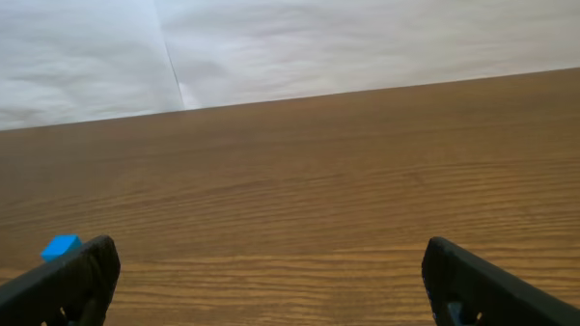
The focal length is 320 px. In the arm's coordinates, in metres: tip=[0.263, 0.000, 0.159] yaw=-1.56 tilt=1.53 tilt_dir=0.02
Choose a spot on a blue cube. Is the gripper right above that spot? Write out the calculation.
Blue cube: pixel (66, 242)
Where the gripper would land: below the image
Error right in the image ≈ -0.244 m
Error up in the image ≈ 0.166 m
Image right, in the arm's axes = (cos(yaw), sin(yaw)) = (cos(-1.56), sin(-1.56)) = (0.011, -1.000)
Image up, in the arm's axes = (-sin(yaw), cos(yaw)) = (1.000, 0.011)
Move = error right * image right + error up * image up = -0.244 * (0.011, -1.000) + 0.166 * (1.000, 0.011) = (0.163, 0.246) m
New position = tip + move = (0.263, 0.000) + (0.163, 0.246) = (0.426, 0.246) m
Length of the move = sqrt(0.163^2 + 0.246^2) = 0.295 m
Lined up (within 0.02 m)? 0.295 >= 0.02, so no
